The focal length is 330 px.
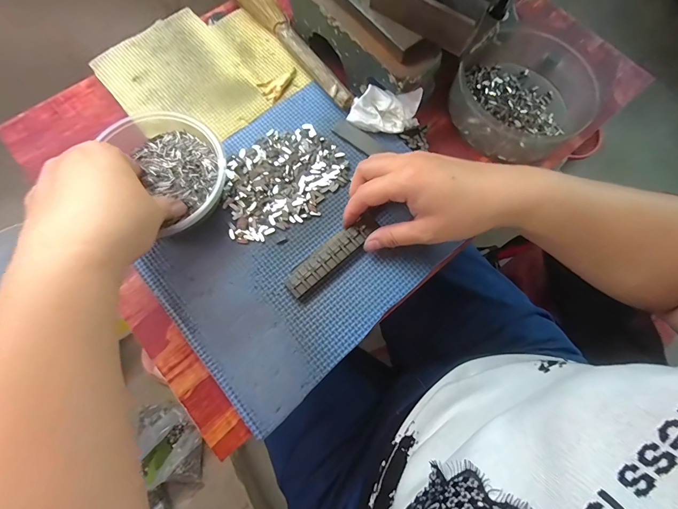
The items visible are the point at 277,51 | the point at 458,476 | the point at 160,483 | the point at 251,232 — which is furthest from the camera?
the point at 160,483

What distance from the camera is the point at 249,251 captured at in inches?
12.00

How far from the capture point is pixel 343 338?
286mm

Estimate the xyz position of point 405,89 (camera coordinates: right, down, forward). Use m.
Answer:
(0.058, -0.145, 0.294)

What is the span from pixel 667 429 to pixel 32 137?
1.817 feet

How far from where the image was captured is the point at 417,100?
1.046 feet

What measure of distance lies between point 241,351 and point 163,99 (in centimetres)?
27.2

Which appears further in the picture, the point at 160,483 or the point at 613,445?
the point at 160,483

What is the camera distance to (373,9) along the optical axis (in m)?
0.29

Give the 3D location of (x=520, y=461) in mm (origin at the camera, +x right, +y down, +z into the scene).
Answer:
(111, 126, 204)

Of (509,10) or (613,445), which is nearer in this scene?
(613,445)

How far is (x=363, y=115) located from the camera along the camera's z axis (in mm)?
333

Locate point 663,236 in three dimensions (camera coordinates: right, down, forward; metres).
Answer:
(0.252, -0.014, 0.259)

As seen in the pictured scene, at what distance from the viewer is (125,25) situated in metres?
0.50

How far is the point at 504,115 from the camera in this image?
35.8 cm

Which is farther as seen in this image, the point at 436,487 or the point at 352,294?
the point at 352,294

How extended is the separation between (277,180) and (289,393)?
0.617ft

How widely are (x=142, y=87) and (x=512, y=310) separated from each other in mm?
495

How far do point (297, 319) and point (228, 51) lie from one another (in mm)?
306

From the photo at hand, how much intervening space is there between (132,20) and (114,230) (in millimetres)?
499

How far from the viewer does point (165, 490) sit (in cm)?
78.9

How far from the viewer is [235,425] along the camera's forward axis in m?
0.27

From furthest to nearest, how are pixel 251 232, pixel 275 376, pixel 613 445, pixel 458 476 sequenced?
pixel 251 232 → pixel 275 376 → pixel 458 476 → pixel 613 445
